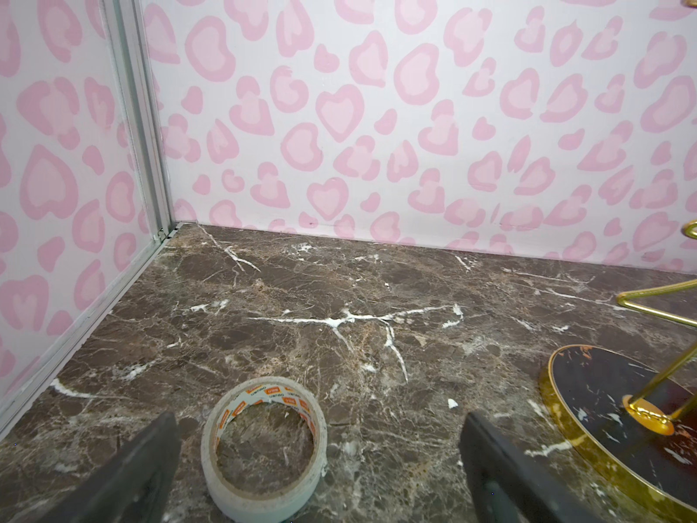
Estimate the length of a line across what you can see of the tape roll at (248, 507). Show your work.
Physical span ≈ 8.9 cm
Opposite edges: (201, 449), (326, 449)
Span in pixels = 326 − 201 = 125 px
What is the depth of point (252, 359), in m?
0.299
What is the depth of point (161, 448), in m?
0.084
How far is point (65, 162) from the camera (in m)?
0.338
